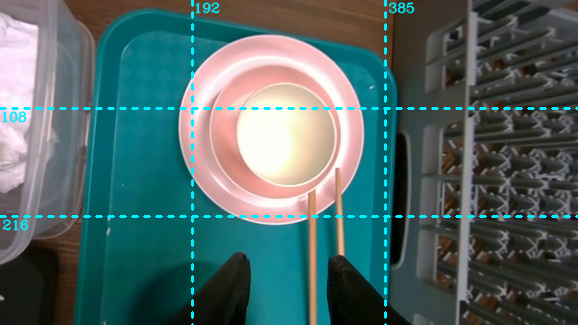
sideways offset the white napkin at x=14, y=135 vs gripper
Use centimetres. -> 21.3 centimetres to the left
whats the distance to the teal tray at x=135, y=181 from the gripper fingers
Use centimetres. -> about 22.8 centimetres
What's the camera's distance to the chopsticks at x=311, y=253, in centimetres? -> about 29.2 centimetres
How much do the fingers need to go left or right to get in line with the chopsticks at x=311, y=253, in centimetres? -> 2.1 centimetres to the right
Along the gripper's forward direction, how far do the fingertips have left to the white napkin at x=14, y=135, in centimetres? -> about 13.9 centimetres
